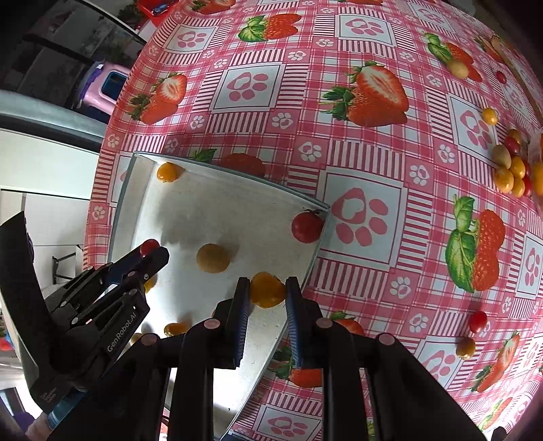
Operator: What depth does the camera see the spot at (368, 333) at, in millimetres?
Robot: Around 145mm.
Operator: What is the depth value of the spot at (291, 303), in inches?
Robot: Around 3.6in.
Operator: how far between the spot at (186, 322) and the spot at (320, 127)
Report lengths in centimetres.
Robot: Around 22.9cm.
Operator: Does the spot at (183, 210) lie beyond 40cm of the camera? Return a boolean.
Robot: False
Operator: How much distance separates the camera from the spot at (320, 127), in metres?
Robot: Around 0.161m.
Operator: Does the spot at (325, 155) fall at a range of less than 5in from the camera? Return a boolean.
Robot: False
